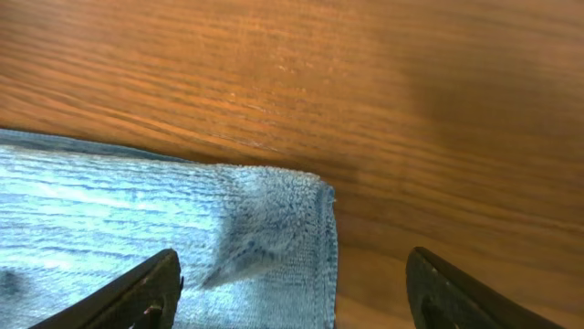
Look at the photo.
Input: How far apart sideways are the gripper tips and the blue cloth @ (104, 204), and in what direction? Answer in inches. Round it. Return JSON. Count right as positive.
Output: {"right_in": -3}
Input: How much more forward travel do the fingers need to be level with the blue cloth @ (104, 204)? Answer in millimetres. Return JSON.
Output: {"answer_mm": 39}
